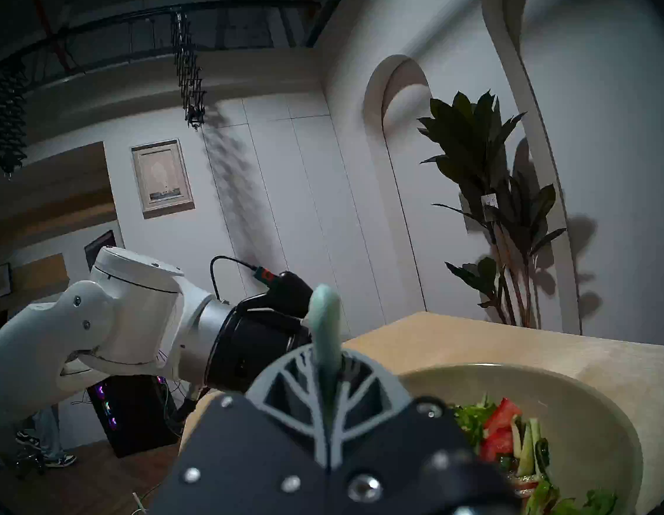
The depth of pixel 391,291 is 259.7 centimeters.
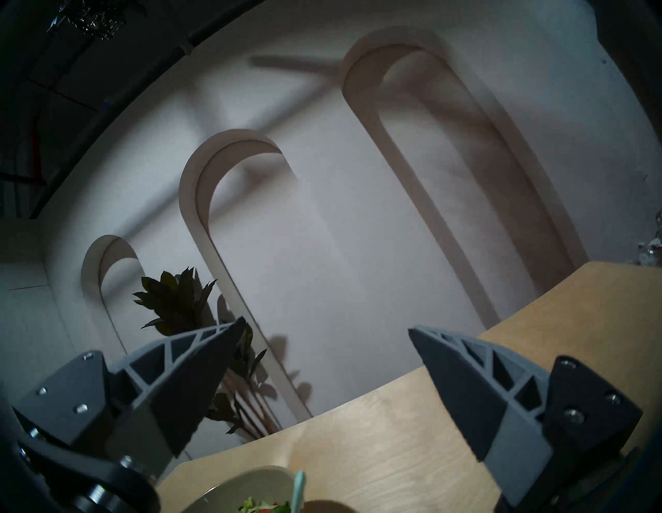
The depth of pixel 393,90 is 159.9 centimeters.
